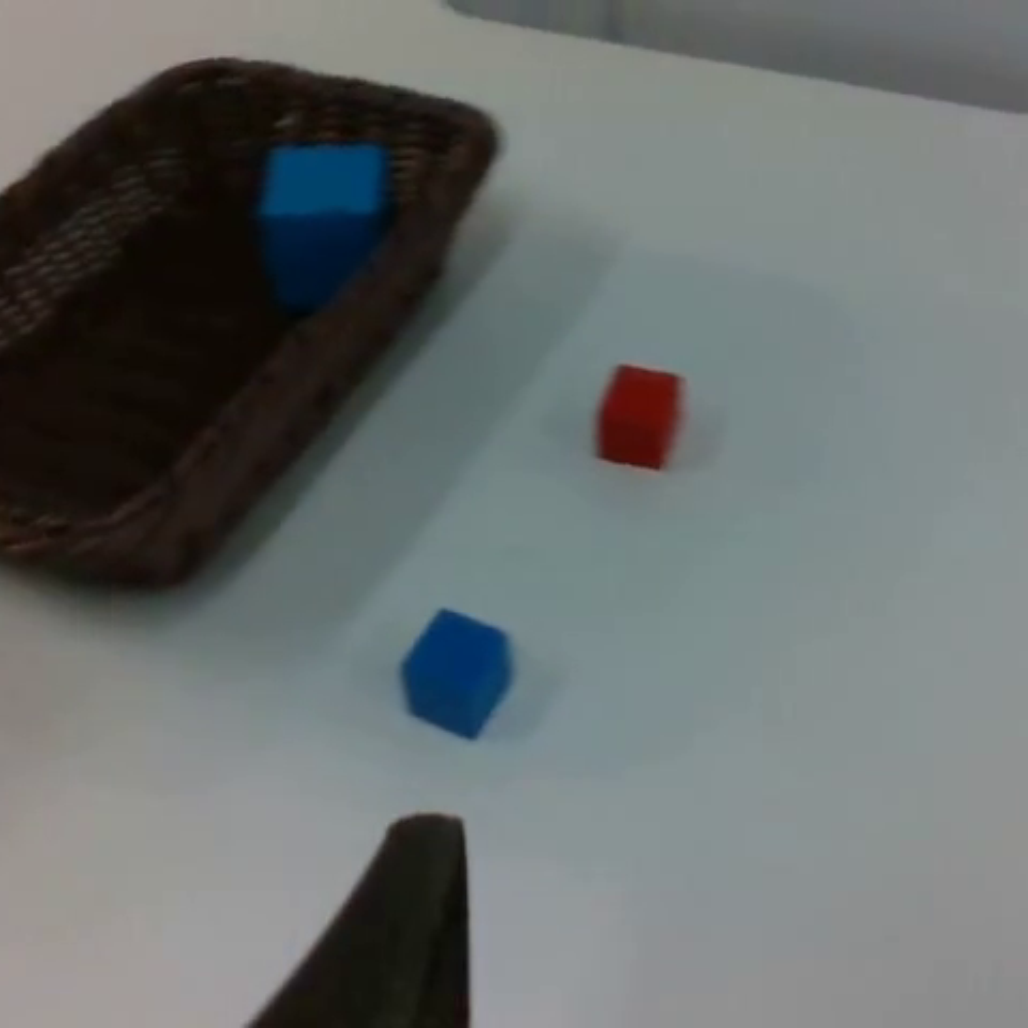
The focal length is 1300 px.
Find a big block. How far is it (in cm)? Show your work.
Position in the image: (324, 213)
Endpoints: (260, 229), (384, 229)
Size in the image = 384 - 260 = 124 px
True size ~ 5.5 cm
Distance = focal length * true size / size in the image = 1300 * 5.5 / 124 = 57.7 cm
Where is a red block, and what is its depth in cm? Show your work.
Position in the image: (641, 412)
Endpoints: (629, 466), (648, 370)
Size in the image = sqrt((648 - 629)**2 + (466 - 370)**2) = 98 px
True size ~ 4.2 cm
Distance = focal length * true size / size in the image = 1300 * 4.2 / 98 = 55.7 cm
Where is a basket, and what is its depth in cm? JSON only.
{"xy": [73, 536], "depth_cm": 45.2}
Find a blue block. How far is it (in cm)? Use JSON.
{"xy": [457, 673], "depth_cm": 45.8}
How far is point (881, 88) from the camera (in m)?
0.777
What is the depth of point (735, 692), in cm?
48.1
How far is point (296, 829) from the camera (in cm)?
45.2
